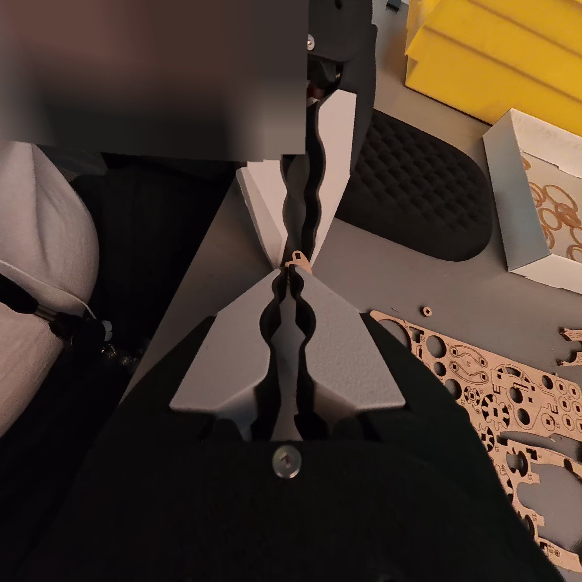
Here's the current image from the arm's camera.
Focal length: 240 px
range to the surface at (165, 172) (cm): 31.8
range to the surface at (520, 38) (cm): 23.0
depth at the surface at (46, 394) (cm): 21.6
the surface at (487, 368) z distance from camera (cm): 17.7
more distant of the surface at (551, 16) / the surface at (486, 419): surface at (551, 16)
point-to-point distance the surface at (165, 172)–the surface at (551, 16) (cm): 41.3
